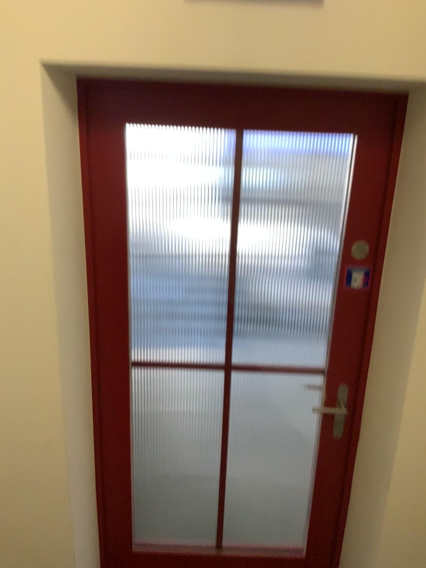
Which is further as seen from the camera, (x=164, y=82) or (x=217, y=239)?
(x=217, y=239)

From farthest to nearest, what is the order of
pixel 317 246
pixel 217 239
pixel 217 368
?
1. pixel 317 246
2. pixel 217 368
3. pixel 217 239

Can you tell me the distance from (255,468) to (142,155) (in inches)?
79.3

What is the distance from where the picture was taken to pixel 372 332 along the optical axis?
5.69ft

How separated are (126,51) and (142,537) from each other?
7.44 feet

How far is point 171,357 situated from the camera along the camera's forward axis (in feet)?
6.08

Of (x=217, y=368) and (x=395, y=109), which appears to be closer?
(x=395, y=109)

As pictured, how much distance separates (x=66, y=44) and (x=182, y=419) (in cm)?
264

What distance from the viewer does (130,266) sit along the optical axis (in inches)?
66.1

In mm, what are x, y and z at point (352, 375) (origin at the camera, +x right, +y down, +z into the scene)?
(522, 348, 1796)

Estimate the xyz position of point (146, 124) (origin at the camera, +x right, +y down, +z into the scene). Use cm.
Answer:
(-22, -51, 153)

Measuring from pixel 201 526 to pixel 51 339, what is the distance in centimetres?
162

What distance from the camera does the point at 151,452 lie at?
3.05 meters

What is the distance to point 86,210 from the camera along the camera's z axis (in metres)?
1.61

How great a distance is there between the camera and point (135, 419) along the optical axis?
3.34 meters

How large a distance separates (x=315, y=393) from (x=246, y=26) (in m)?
1.35

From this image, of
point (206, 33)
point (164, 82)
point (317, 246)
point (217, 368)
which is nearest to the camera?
point (206, 33)

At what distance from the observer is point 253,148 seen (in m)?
1.60

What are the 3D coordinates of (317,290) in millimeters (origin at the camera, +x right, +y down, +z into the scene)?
(635, 51, 2938)

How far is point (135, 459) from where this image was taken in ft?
9.82

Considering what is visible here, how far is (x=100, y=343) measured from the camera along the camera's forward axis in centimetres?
176

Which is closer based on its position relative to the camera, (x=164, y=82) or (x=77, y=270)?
(x=164, y=82)

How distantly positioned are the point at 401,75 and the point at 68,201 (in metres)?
0.99
